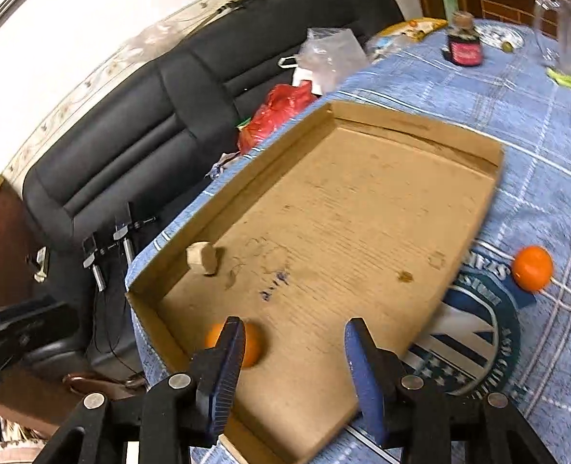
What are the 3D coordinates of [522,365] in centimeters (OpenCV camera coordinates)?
(15.4, 8.5, 13.2)

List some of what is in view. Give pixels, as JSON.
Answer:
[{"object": "tablecloth", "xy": [562, 146]}]

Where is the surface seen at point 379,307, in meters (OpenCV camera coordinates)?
(0.066, 0.052, 0.194)

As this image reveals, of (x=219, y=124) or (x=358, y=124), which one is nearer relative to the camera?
(x=358, y=124)

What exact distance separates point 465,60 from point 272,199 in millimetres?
378

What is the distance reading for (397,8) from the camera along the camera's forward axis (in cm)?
99.5

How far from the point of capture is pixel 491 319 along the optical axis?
0.159 metres

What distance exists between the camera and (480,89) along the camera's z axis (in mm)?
302

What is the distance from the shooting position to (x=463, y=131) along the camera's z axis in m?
0.221

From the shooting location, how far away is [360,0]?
0.929m

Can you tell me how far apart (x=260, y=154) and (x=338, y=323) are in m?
0.183

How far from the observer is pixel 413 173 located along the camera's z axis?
256 mm

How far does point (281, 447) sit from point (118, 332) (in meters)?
0.819

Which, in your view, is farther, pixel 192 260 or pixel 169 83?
pixel 169 83

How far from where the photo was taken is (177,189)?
105.6cm

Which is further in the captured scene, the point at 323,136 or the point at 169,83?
the point at 169,83

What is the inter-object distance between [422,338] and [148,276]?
23.3cm

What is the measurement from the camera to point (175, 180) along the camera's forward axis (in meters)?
1.035
